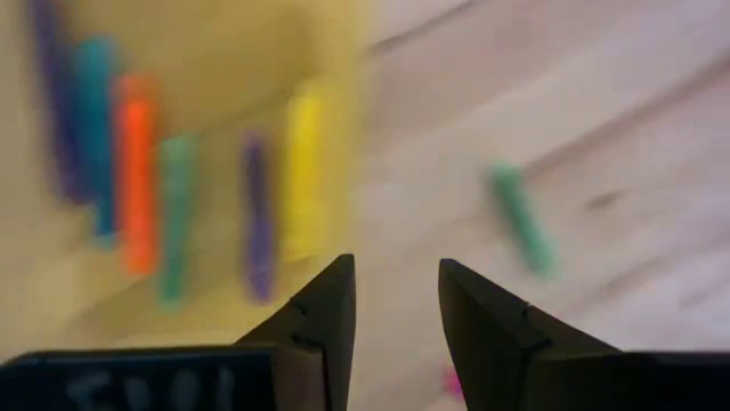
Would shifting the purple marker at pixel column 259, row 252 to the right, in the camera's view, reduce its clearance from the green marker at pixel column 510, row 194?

yes

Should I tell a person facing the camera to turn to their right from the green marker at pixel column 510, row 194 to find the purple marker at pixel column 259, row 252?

yes

